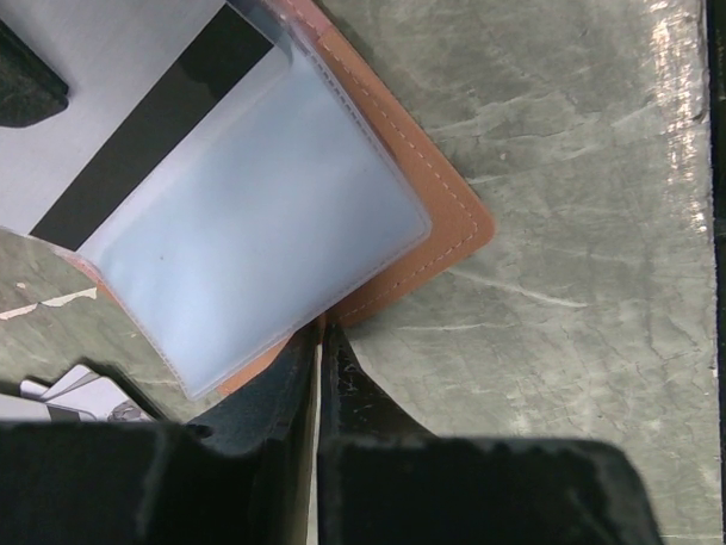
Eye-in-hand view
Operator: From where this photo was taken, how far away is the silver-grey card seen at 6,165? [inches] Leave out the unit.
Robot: 4.4
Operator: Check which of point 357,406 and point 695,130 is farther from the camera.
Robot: point 695,130
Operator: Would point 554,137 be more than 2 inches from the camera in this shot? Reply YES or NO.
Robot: YES
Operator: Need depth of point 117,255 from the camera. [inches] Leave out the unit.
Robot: 5.6
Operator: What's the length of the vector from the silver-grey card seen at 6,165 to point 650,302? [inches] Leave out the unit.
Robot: 6.2
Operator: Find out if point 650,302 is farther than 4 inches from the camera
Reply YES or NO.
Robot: YES
